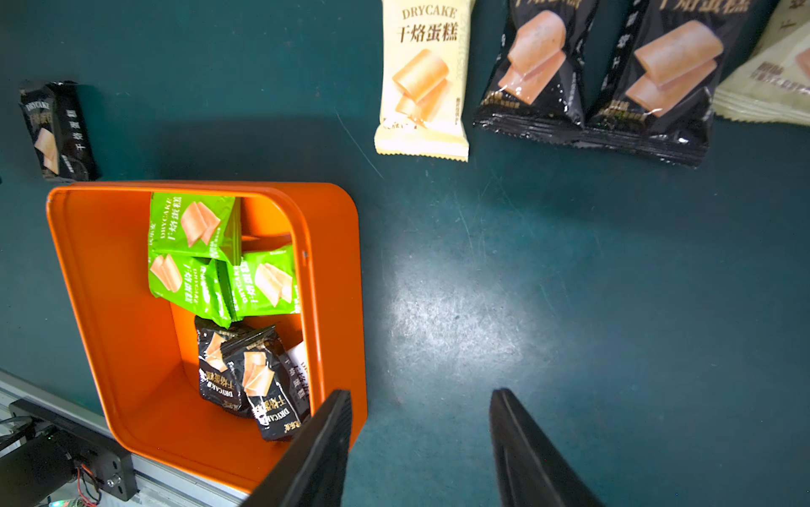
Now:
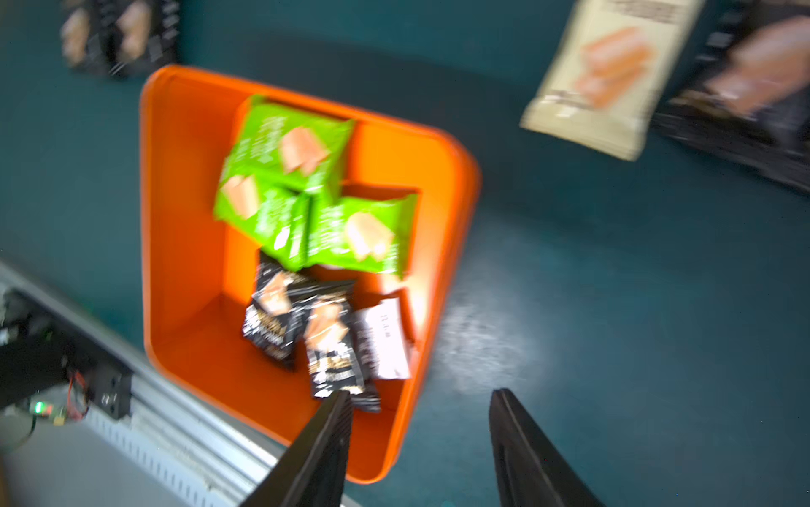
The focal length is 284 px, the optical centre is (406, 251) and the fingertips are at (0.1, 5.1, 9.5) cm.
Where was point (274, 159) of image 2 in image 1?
[180, 235]
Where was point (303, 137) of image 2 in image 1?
[197, 212]
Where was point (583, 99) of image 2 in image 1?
[408, 120]
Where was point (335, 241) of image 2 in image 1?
[251, 294]
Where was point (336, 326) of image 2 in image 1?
[266, 370]
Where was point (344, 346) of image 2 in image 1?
[277, 386]
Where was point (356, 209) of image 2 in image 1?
[258, 262]
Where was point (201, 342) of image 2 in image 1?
[165, 412]
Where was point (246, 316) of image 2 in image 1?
[200, 378]
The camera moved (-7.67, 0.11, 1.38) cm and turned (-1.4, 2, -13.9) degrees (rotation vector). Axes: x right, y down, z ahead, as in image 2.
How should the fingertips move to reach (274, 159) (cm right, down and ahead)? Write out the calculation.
Same point in image 1: (180, 235)
Lens distortion: small
With the camera's turn undone = (180, 235) rotated by (1.4, -2, 13.9) degrees = (174, 171)
Parallax in x = 174 − 274 = -100 px
Pixels from centre = 174 − 406 = -232 px
Depth = (focal length × move right − pixels from centre × move ahead) / parallax = (284 × (-7.67) − (-232) × 1.38) / (-100) = (-2178.28 − (-320.16)) / (-100) = -1858.12 / (-100) = 18.6 cm
Right of the camera ≈ -8.6 cm
Down from the camera ≈ -5.6 cm
Offset = (right, down, depth) − fingertips = (-8.6, -5.6, 18.6) − (0.1, 5.1, 9.5) = (-8.7, -10.7, 9.1) cm
Between the fingers? no
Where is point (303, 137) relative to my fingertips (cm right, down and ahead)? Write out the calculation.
Same point in image 1: (197, 212)
Lens distortion: small
With the camera's turn undone = (197, 212) rotated by (1.4, -2, 13.9) degrees = (197, 152)
Parallax in x = 197 − 303 = -106 px
Pixels from centre = 197 − 406 = -209 px
Depth = (focal length × move right − pixels from centre × move ahead) / parallax = (284 × (-7.67) − (-209) × 1.38) / (-106) = (-2178.28 − (-288.42)) / (-106) = -1889.86 / (-106) = 17.8 cm
Right of the camera ≈ -6.5 cm
Down from the camera ≈ -6.6 cm
Offset = (right, down, depth) − fingertips = (-6.5, -6.6, 17.8) − (0.1, 5.1, 9.5) = (-6.6, -11.7, 8.3) cm
Between the fingers? no
